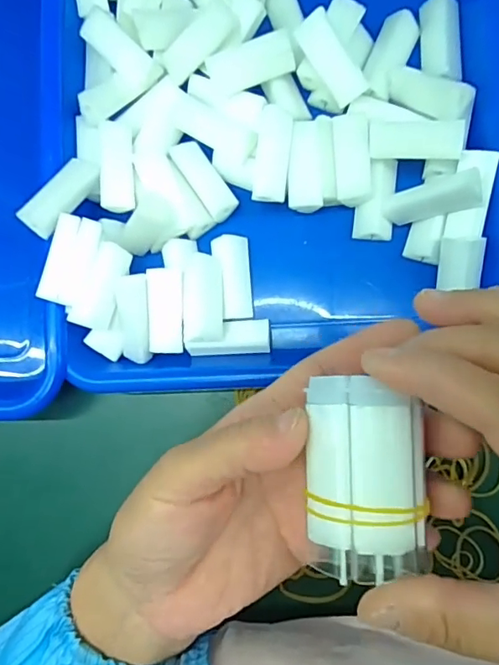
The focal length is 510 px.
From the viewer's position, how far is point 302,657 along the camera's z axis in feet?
0.684

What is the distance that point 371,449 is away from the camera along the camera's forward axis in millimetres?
156

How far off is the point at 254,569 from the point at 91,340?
149 mm

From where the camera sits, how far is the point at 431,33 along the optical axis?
0.920ft

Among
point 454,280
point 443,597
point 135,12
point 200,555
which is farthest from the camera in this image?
point 135,12

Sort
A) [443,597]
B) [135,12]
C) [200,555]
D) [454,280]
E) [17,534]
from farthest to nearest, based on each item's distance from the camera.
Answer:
[17,534]
[135,12]
[454,280]
[200,555]
[443,597]

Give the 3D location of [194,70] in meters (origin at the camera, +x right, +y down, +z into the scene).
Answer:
(-0.031, -0.148, 0.288)

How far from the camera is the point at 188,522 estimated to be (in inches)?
7.17

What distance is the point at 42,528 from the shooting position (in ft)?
1.023

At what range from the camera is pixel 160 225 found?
269 millimetres

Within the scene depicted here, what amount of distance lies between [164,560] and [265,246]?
0.173 meters

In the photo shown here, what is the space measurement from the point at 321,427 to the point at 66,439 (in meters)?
0.205

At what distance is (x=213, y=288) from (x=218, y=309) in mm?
12

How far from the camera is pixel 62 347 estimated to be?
27.4 centimetres

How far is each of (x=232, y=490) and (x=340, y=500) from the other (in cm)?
5.3

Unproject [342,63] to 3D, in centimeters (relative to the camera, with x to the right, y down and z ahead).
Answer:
(4.8, -13.9, 26.3)

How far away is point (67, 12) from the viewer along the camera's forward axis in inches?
11.55

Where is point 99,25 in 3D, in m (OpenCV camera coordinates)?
(-0.082, -0.168, 0.281)

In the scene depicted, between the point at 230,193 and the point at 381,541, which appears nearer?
the point at 381,541

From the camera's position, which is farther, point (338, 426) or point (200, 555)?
point (200, 555)

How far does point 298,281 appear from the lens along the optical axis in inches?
11.24

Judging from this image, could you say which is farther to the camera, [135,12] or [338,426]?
[135,12]
